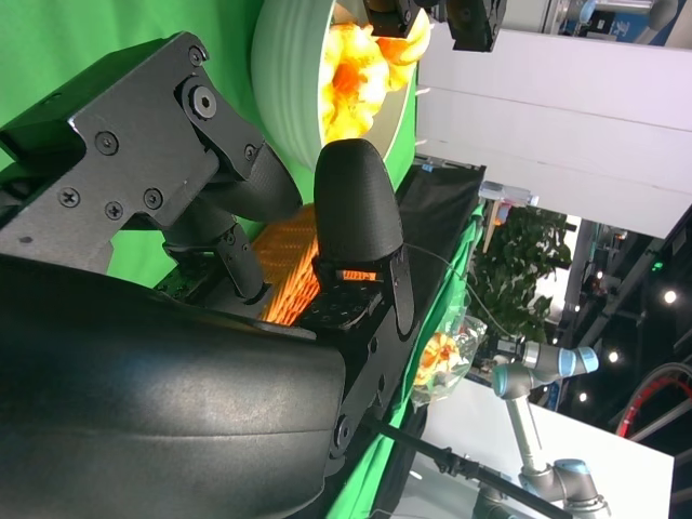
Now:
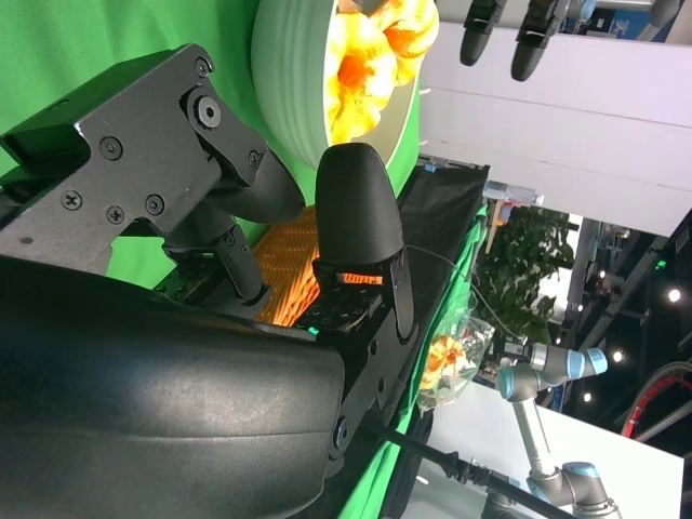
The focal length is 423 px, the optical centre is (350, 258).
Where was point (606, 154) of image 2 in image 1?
[603, 155]
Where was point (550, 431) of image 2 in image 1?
[543, 429]
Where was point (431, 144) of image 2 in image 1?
[430, 143]
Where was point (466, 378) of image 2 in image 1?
[459, 375]
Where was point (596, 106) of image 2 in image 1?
[594, 108]
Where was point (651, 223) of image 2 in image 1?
[647, 224]
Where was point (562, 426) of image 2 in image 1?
[555, 424]
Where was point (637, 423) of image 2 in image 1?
[631, 423]
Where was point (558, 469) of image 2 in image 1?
[550, 466]
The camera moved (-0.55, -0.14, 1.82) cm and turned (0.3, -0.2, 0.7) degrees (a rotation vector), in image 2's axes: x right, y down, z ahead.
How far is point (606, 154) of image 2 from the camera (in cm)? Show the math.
Same point in image 1: (603, 155)
Lens distortion: small
Without the rotation = (603, 155) rotated by (-0.3, 0.2, -0.7) degrees = (603, 154)
Shift in x = 603 - 606 = -3 px, too small to triangulate
Depth ≈ 232.0 cm
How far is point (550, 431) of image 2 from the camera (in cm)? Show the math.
Same point in image 1: (543, 429)
Lens distortion: small
Without the rotation = (543, 429) rotated by (-0.3, 0.2, -0.7) degrees = (547, 429)
Shift in x = 547 - 550 = -3 px, too small to triangulate
Depth ≈ 178.8 cm
